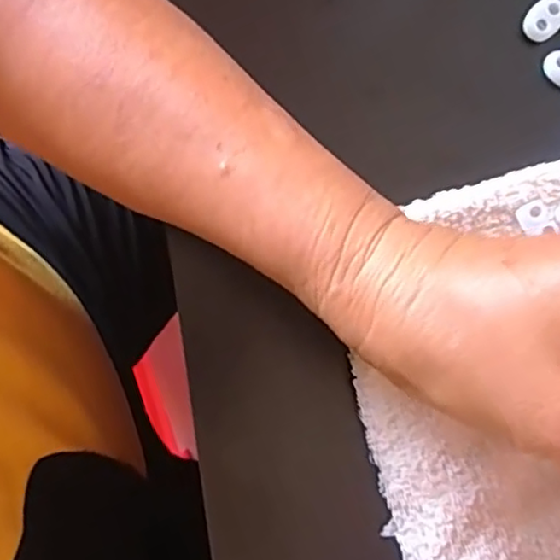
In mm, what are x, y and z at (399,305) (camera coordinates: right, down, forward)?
(34, 6, 202)

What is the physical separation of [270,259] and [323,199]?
27 millimetres

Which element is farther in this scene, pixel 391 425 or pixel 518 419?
pixel 391 425

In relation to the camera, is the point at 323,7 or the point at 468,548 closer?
the point at 468,548

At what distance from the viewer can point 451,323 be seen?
0.633ft

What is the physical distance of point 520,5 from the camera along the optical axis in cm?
30.8

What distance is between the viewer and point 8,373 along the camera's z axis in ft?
0.91

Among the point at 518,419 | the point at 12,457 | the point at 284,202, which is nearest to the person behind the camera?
the point at 518,419

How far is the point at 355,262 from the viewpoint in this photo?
0.688 ft

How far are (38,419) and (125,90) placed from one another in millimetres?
156

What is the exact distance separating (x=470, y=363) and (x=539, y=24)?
19.6cm

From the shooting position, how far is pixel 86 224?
1.504 feet

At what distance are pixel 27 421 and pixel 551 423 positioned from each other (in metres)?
0.21

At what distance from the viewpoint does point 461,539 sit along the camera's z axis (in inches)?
10.65

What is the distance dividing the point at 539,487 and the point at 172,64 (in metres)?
0.22

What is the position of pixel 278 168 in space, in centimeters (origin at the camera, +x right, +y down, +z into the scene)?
(-0.1, -3.8, 21.8)

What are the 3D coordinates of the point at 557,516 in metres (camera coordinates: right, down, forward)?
(0.106, 0.089, 0.285)

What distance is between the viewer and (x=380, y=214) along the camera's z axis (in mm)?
216

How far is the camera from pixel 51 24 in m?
0.23

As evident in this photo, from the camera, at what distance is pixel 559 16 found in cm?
30.8

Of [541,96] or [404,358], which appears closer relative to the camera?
[404,358]

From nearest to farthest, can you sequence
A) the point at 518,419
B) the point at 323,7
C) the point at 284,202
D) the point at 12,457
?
the point at 518,419 → the point at 284,202 → the point at 12,457 → the point at 323,7

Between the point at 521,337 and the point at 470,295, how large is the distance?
0.67 inches
